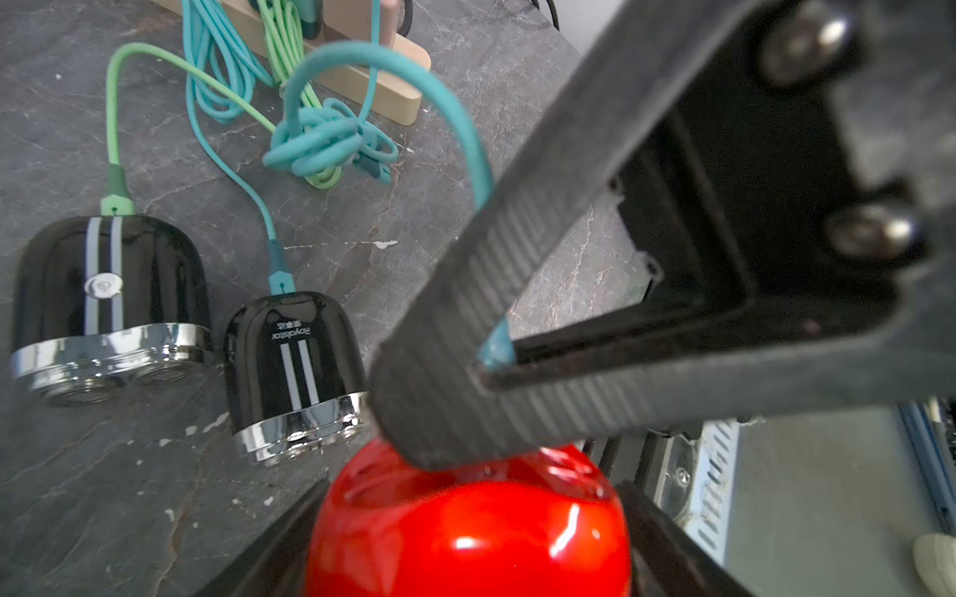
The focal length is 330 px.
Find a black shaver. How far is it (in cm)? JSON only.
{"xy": [111, 309], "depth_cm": 12.6}
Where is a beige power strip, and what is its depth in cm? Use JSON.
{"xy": [396, 102], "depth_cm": 24.8}
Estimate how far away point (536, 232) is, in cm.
4.1
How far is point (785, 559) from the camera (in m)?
0.270
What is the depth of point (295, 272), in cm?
19.2
